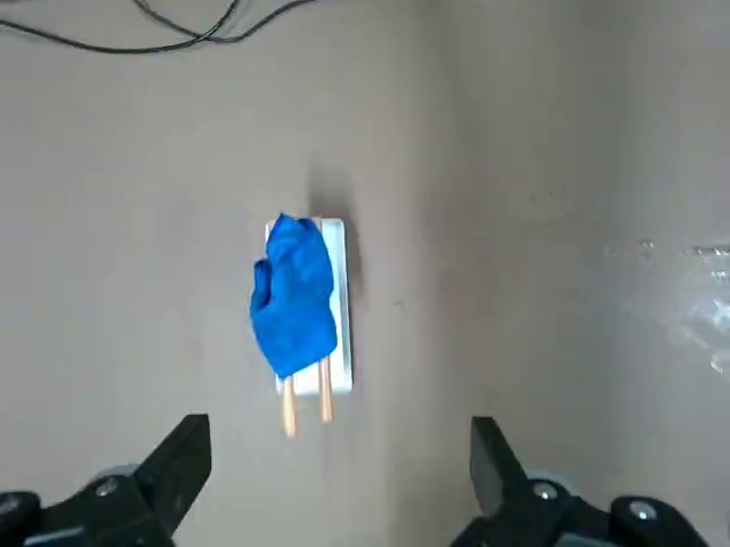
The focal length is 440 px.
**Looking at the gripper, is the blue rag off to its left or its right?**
left

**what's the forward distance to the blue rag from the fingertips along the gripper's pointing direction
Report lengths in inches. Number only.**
11.2

